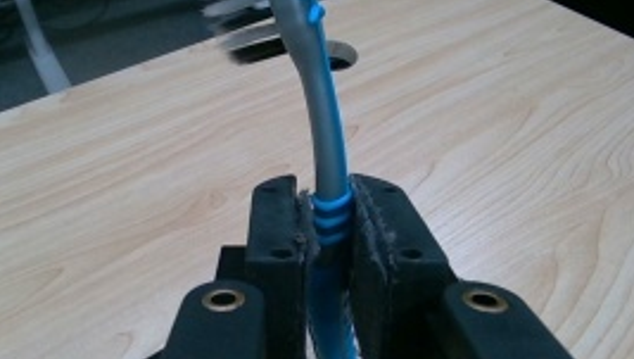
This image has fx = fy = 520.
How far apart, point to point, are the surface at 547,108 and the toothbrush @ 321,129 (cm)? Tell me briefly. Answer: Just about 38.0 centimetres.
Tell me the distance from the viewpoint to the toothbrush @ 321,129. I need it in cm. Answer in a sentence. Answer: It's roughly 9.4 centimetres from the lens.
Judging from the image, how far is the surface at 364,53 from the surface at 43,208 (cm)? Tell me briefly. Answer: ~29.6 centimetres
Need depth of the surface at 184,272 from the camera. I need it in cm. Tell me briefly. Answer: 29.9 centimetres, roughly.
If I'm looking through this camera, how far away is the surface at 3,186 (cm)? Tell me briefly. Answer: 33.6 centimetres.
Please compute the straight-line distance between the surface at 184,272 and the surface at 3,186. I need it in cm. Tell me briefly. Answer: Just about 15.0 centimetres.
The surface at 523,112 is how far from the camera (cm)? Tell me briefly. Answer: Roughly 42.1 centimetres.
